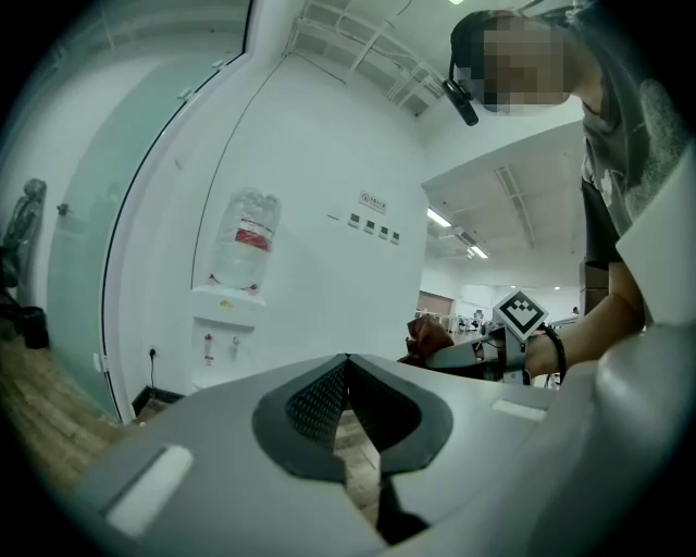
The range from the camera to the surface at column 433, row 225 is 385.8 cm.
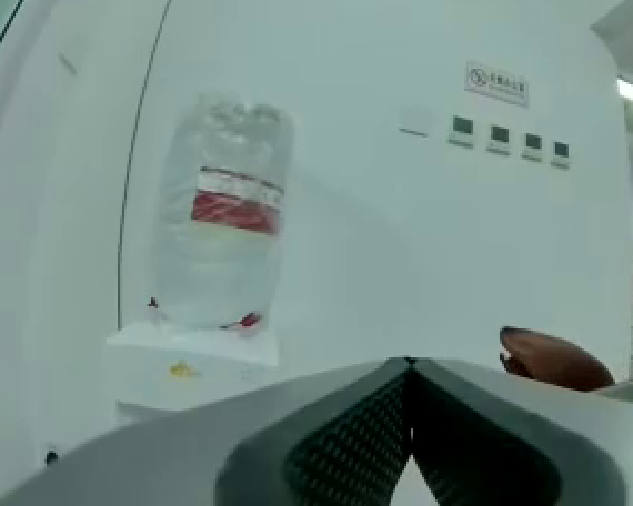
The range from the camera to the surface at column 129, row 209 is 84.0 cm.
